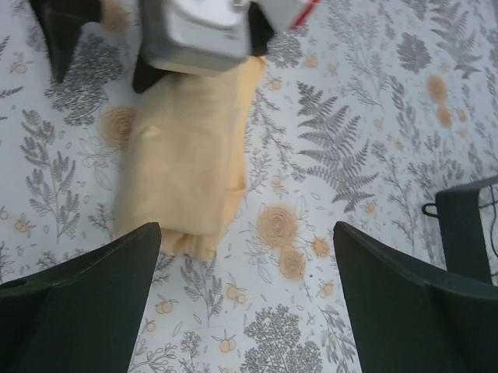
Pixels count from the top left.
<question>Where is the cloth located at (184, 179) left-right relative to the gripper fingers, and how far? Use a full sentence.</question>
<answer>Lining my fingers up with the cloth located at (184, 179) takes a sideways move of 0.045 m left.</answer>
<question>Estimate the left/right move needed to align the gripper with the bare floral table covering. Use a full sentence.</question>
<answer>In the left-right direction, the bare floral table covering is displaced from the claw by 0.195 m right.</answer>
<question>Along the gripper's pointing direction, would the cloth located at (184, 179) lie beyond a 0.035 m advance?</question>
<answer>yes</answer>
